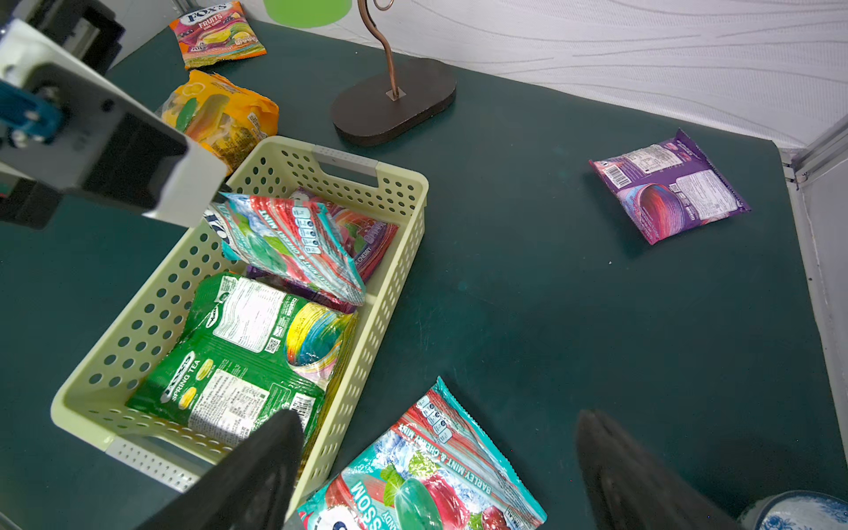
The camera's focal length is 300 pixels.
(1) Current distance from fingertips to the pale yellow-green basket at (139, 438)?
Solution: 263 millimeters
